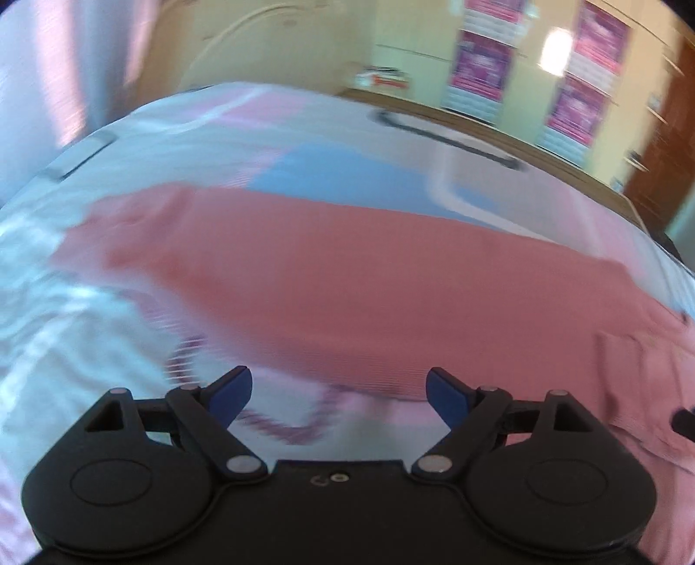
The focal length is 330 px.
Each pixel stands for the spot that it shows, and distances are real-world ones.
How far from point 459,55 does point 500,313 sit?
2.239m

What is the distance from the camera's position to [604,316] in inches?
8.95

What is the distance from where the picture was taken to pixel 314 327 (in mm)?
204

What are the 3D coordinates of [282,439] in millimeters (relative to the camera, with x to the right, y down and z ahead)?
(-30, 78, 160)

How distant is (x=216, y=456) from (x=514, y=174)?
0.461 metres

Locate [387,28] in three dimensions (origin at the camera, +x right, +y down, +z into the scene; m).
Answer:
(0.333, -1.826, 1.642)

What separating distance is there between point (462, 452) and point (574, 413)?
0.043 m

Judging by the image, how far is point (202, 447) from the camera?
0.064 meters

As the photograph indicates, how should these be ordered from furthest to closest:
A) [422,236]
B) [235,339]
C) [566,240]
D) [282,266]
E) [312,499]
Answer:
[566,240], [422,236], [282,266], [235,339], [312,499]

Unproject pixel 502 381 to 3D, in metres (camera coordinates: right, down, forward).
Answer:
(0.107, 0.058, 0.187)

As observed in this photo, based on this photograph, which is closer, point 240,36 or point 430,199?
point 430,199

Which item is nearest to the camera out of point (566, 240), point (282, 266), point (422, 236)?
point (282, 266)

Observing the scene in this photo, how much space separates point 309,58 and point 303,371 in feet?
4.920

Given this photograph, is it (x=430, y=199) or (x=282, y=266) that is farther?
(x=430, y=199)

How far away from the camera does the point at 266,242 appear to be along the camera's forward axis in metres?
0.244

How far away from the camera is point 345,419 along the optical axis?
171 mm

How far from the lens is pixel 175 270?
217 millimetres

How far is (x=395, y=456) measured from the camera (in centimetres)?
15.9

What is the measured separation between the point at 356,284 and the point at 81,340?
0.206 meters

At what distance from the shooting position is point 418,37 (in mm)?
1622

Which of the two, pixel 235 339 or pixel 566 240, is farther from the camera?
pixel 566 240

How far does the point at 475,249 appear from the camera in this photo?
0.862ft

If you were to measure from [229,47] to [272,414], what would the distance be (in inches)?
41.97
